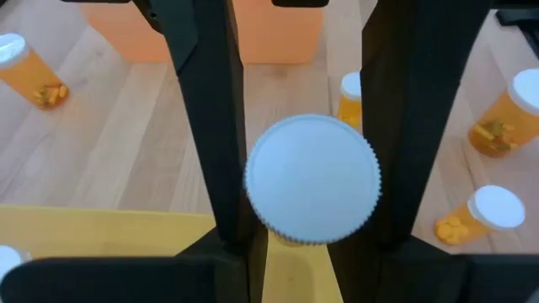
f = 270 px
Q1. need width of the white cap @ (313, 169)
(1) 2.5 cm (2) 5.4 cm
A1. (1) 2.5 cm

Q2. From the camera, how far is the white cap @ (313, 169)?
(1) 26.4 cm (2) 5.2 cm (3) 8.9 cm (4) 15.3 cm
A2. (2) 5.2 cm

